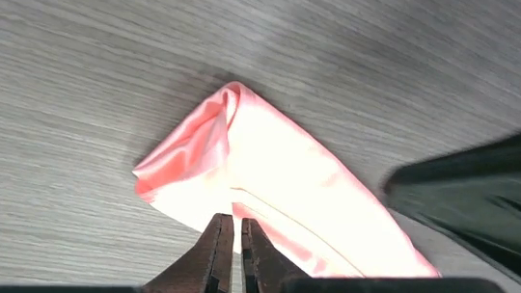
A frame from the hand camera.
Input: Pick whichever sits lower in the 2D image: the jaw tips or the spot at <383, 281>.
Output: In the 2D image, the spot at <383, 281> appears lower than the jaw tips.
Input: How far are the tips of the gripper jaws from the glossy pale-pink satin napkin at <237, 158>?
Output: It measures 6.4 cm.
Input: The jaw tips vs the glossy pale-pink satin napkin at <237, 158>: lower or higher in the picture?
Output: In the picture, the jaw tips appear lower than the glossy pale-pink satin napkin at <237, 158>.
